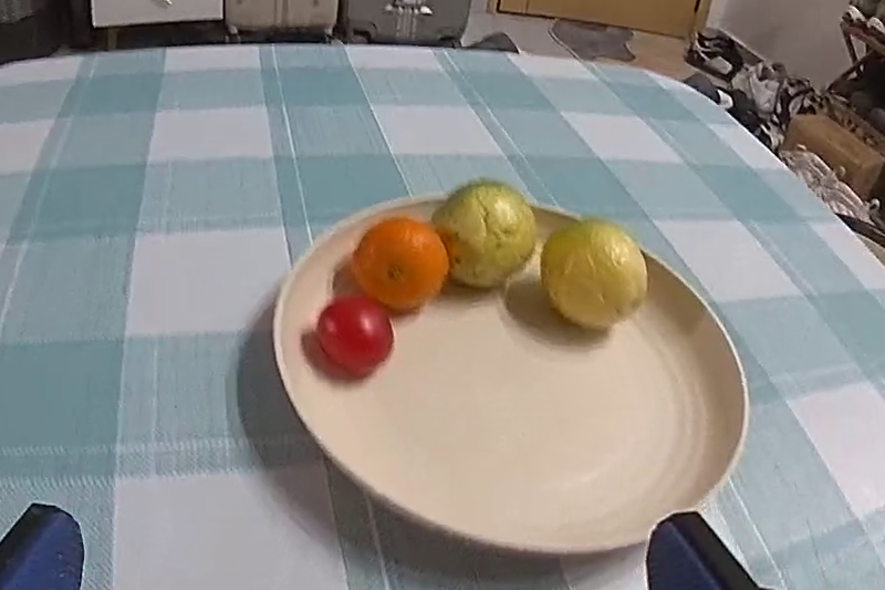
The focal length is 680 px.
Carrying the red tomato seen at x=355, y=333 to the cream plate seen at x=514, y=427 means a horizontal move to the right in the frame.
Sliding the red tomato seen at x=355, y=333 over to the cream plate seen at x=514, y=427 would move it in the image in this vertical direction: down.
